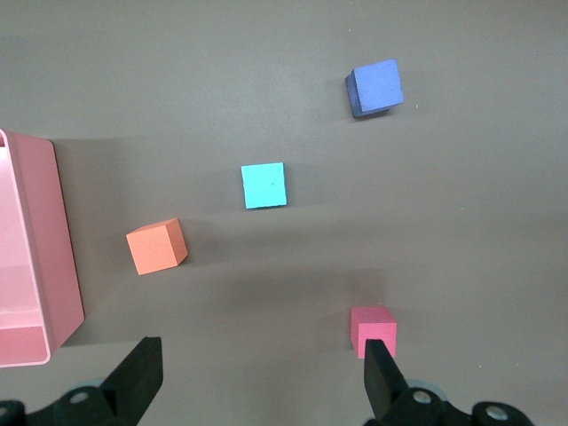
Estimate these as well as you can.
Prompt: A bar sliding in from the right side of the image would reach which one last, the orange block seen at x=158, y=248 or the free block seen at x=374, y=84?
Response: the orange block

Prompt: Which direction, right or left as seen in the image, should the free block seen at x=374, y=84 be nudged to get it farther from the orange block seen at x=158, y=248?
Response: right

